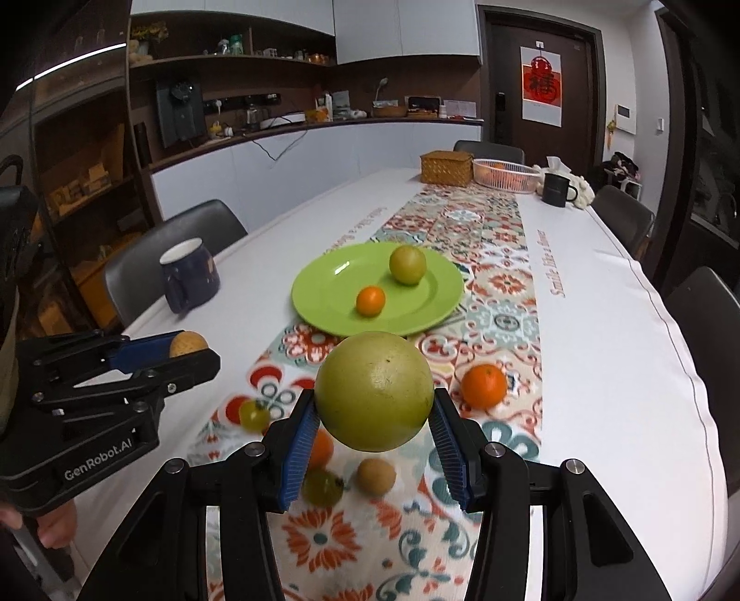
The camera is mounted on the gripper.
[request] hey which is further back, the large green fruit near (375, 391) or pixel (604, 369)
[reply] pixel (604, 369)
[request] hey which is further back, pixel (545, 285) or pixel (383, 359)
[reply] pixel (545, 285)
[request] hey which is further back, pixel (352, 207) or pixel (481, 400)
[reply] pixel (352, 207)
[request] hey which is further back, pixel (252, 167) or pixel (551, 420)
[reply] pixel (252, 167)
